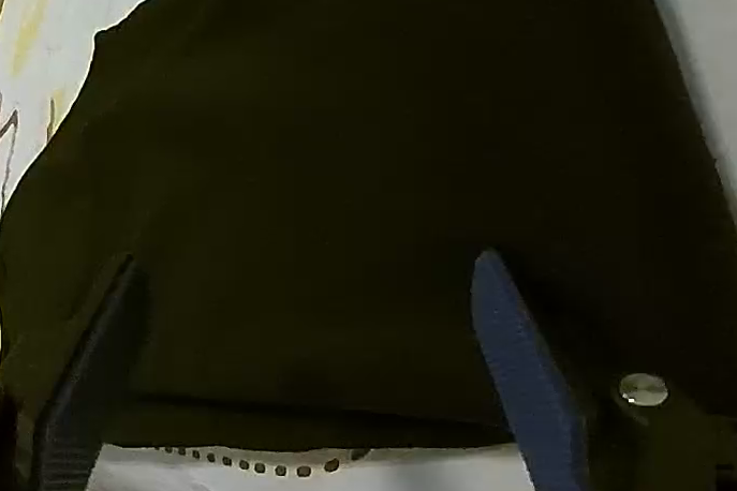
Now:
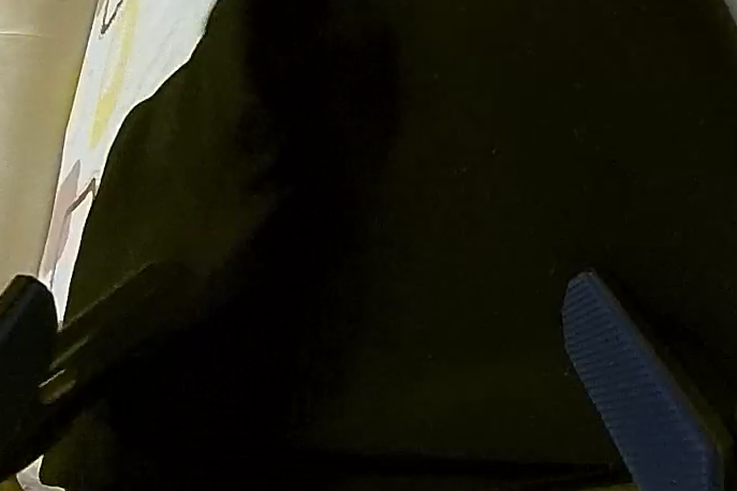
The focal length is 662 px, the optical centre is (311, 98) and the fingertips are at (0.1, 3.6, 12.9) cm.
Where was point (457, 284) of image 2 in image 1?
[368, 246]
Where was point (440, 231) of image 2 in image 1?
[352, 192]
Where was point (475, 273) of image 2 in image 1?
[386, 236]
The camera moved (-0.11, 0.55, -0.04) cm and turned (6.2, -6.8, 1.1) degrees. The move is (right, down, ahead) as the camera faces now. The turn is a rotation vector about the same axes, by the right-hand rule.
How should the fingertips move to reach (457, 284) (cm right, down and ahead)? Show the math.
In image 1: (368, 246)
Lens distortion: too large to triangulate
Estimated depth ≈ 14.4 cm
Right of the camera ≈ 3.3 cm
Down from the camera ≈ 4.2 cm
From the fingertips = (right, down, depth) - fingertips = (3.3, 4.2, 14.4) - (0.1, 3.6, 12.9) = (3.2, 0.6, 1.5) cm
Between the fingers? maybe
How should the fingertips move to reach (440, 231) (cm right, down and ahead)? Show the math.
In image 1: (352, 192)
Lens distortion: too large to triangulate
Estimated depth ≈ 15.2 cm
Right of the camera = (x - centre x) * depth / focal length = (440 - 311) * 15.2 / 662 = 3.0 cm
Down from the camera = (y - centre y) * depth / focal length = (231 - 98) * 15.2 / 662 = 3.1 cm
From the fingertips = (right, down, depth) - fingertips = (3.0, 3.1, 15.2) - (0.1, 3.6, 12.9) = (2.9, -0.5, 2.3) cm
Between the fingers? no
